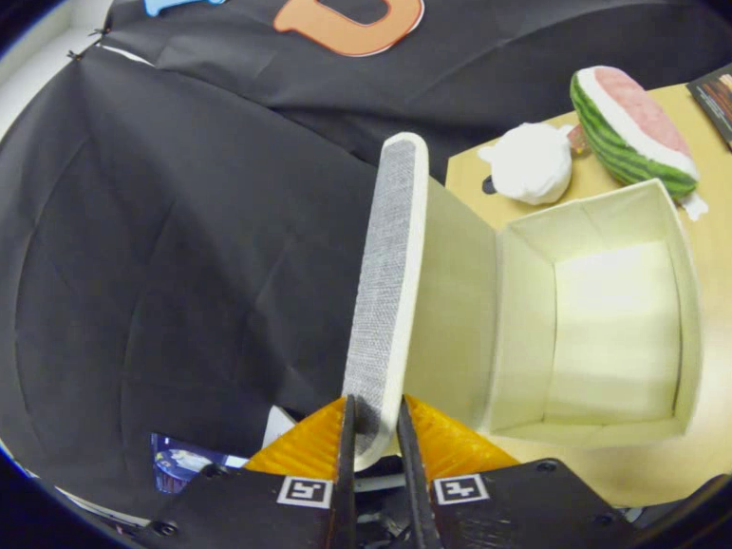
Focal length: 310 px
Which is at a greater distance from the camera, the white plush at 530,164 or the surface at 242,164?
surface at 242,164
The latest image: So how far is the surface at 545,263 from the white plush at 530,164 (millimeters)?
190
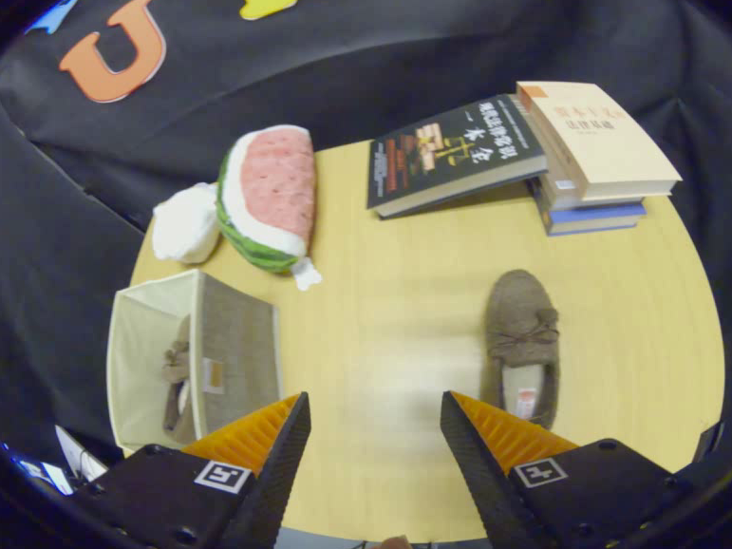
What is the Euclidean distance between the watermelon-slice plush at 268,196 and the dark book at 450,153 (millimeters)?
261
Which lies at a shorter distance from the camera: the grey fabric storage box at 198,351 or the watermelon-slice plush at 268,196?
grey fabric storage box
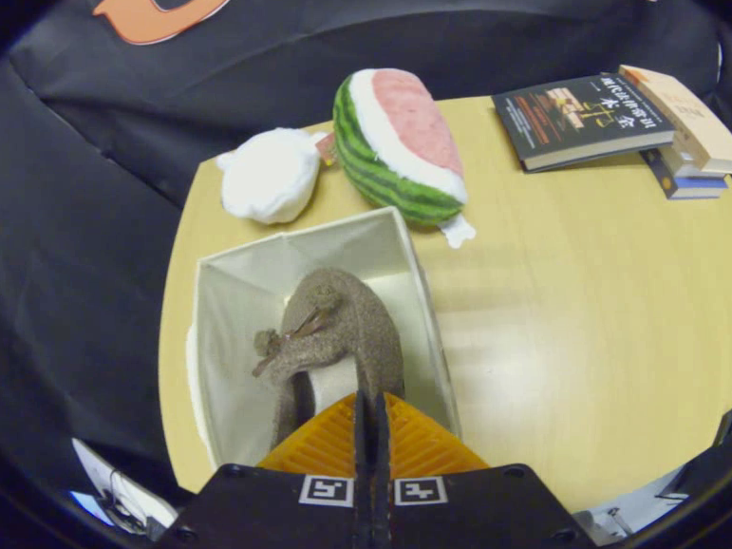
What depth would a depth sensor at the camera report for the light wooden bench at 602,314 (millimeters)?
279
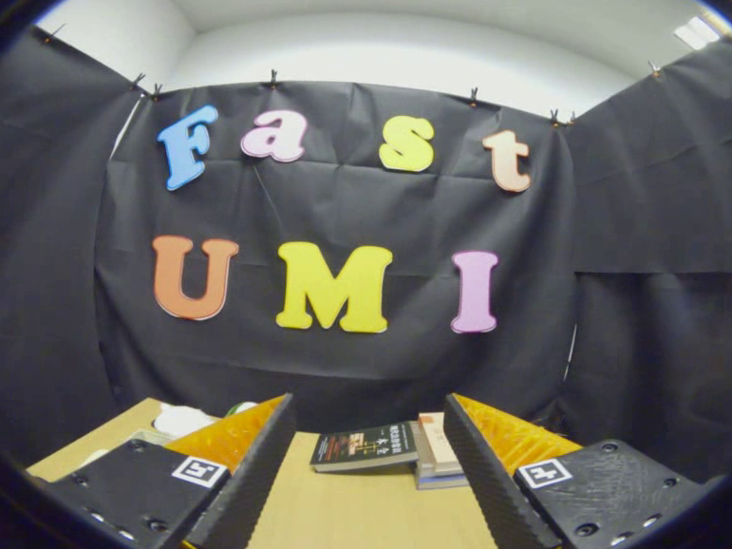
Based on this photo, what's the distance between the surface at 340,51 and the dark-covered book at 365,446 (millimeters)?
1756
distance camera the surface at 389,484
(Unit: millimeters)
563
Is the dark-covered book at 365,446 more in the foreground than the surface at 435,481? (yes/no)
No
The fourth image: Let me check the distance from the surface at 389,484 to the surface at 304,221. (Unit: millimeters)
911
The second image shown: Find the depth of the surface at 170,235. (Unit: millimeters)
480
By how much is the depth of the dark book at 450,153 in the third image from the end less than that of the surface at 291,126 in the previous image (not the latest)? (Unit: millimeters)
256
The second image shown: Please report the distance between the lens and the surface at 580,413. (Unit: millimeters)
252
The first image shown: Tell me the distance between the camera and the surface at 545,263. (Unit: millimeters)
381
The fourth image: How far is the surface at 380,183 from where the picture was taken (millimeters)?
992
